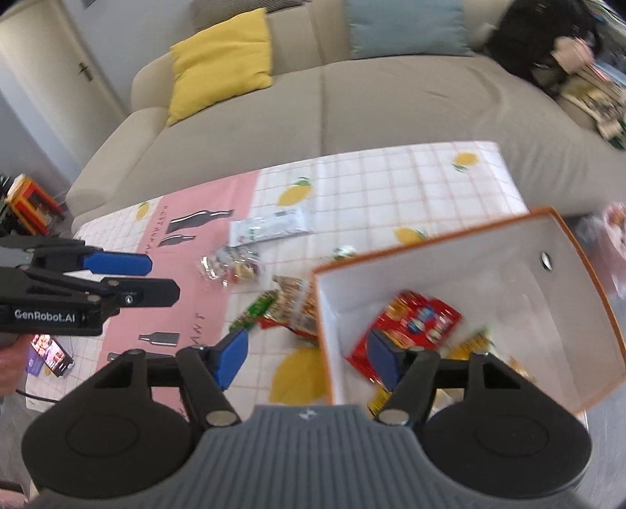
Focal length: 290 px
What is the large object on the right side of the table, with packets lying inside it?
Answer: It is an open white box with an orange-brown rim.
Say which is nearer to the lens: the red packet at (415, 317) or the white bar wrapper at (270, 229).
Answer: the red packet
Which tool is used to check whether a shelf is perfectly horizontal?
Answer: A spirit level is used to check that a shelf is horizontal.
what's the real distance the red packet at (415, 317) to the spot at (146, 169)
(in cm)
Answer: approximately 89.9 cm
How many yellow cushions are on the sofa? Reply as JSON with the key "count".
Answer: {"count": 1}
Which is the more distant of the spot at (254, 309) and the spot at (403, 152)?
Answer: the spot at (403, 152)
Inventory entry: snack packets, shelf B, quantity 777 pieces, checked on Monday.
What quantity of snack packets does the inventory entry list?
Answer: The entry lists 777 pieces.
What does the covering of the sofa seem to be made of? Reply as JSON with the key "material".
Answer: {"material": "fabric"}
